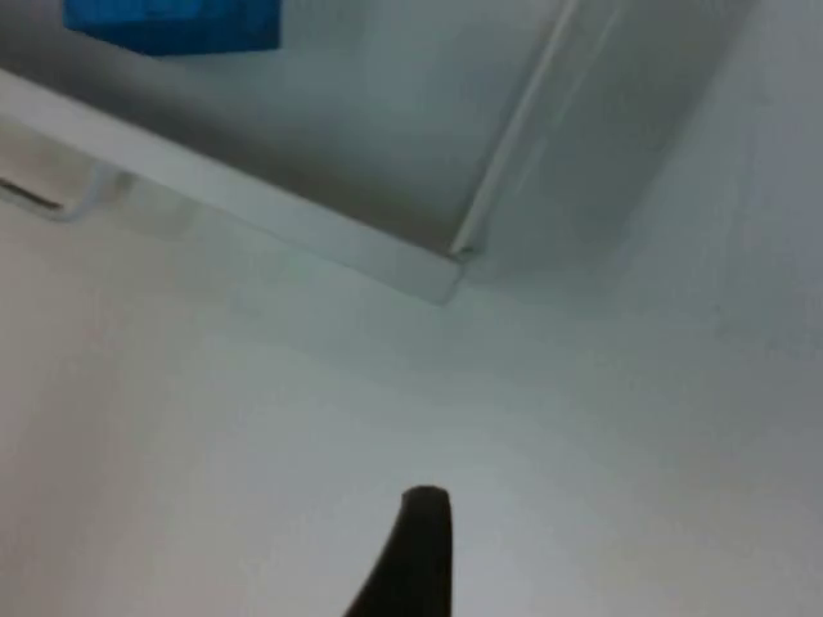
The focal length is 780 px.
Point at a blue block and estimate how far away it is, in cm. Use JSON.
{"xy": [174, 23], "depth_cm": 22.9}
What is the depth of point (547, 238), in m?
0.27
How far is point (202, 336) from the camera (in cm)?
28.5
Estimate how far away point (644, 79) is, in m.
0.27
